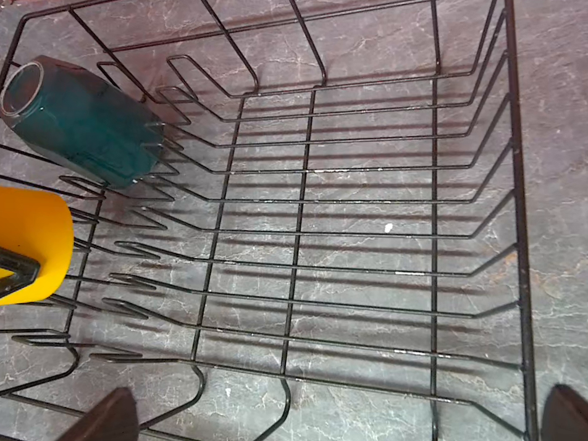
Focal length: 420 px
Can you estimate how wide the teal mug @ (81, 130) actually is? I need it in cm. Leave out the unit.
7.6
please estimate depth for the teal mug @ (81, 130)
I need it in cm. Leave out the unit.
33.8
